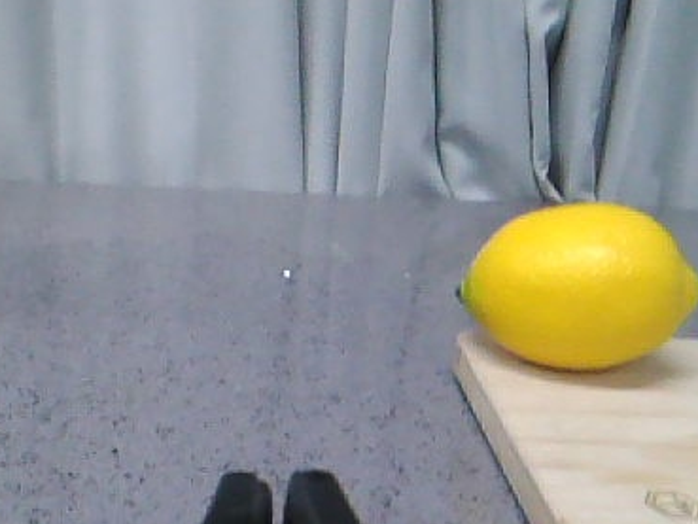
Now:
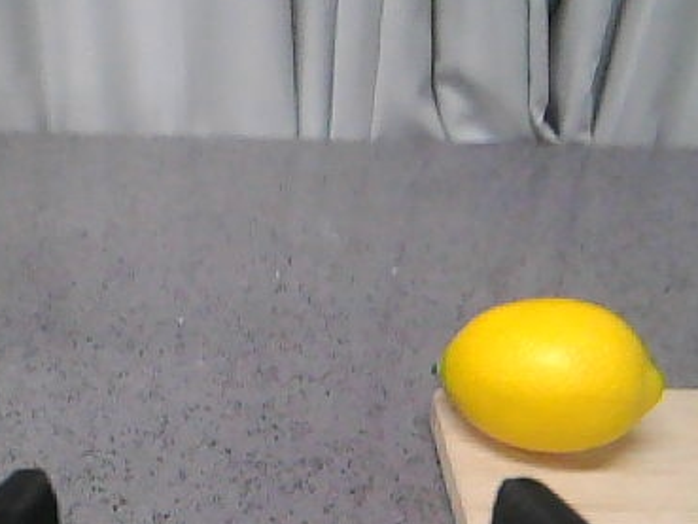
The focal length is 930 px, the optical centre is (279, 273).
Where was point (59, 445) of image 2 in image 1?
[56, 378]
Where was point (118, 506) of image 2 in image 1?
[118, 421]
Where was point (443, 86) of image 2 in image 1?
[447, 144]
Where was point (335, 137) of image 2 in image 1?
[342, 193]
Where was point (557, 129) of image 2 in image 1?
[560, 190]
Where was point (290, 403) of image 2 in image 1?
[303, 356]
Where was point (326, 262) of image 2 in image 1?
[337, 266]
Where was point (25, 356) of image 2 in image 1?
[24, 317]
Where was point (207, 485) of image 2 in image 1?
[215, 409]
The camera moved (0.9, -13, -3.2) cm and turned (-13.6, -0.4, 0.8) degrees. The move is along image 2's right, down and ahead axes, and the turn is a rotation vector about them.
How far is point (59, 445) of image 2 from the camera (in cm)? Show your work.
Match in image 1: (56, 378)
Lens distortion: small
Without the rotation = (56, 378) rotated by (13.6, 0.4, -0.8) degrees = (63, 159)
Shift in y = 159 - 445 = -286 px
Pixels from centre = 159 - 273 = -114 px
Depth = (focal length * move down - pixels from centre * move ahead) / shift = (930 * (-13) - (-114) * (-3.2)) / (-286) = (-12090 - 364.8) / (-286) = -12454.8 / (-286) = 43.5 cm
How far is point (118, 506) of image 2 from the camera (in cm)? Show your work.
Match in image 1: (118, 421)
Lens distortion: small
Without the rotation = (118, 421) rotated by (13.6, 0.4, -0.8) degrees = (127, 201)
Shift in y = 201 - 506 = -305 px
Pixels from centre = 201 - 273 = -72 px
Depth = (focal length * move down - pixels from centre * move ahead) / shift = (930 * (-13) - (-72) * (-3.2)) / (-305) = (-12090 - 230.4) / (-305) = -12320.4 / (-305) = 40.4 cm
